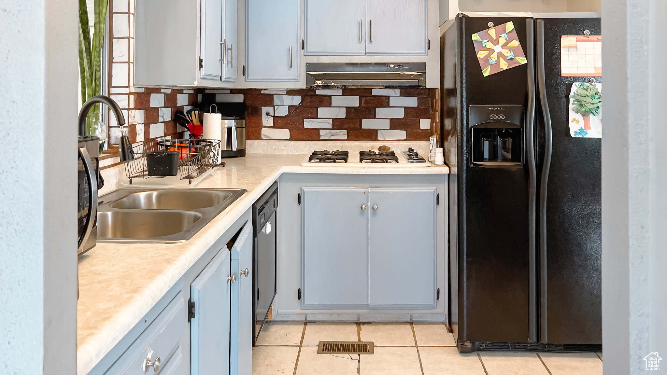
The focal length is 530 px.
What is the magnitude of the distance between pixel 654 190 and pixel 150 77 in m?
2.27

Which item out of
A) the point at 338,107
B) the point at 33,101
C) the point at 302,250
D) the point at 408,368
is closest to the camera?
the point at 33,101

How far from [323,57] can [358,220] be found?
99cm

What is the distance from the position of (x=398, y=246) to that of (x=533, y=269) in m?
0.70

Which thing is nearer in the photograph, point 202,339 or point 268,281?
point 202,339

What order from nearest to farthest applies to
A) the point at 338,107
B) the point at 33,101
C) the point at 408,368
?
the point at 33,101
the point at 408,368
the point at 338,107

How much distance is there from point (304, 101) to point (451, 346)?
1.80 m

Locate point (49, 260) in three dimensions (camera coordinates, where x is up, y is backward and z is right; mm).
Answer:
(-77, -556, -295)

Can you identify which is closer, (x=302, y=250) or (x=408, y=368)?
(x=408, y=368)

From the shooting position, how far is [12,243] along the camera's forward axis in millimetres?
542

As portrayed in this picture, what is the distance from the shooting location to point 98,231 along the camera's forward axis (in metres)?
1.68

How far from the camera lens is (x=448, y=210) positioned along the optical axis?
2.88m

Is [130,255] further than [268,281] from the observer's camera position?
No

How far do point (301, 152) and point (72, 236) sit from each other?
300 cm

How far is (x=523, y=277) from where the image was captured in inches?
101

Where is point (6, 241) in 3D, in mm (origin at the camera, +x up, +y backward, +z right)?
(-55, -543, -333)

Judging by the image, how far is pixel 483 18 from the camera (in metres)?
2.51

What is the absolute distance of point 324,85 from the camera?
10.4 feet

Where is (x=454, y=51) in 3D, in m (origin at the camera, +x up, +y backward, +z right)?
(0.67, -2.62, 0.59)

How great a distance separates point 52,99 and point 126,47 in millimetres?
2057

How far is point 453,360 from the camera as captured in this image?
2576mm

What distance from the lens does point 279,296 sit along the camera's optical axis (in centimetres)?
299

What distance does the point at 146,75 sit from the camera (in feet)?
8.22
